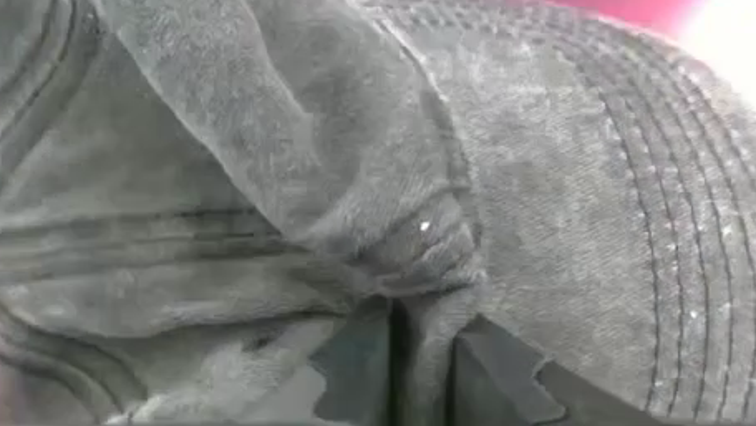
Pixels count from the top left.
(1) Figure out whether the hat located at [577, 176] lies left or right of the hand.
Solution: right
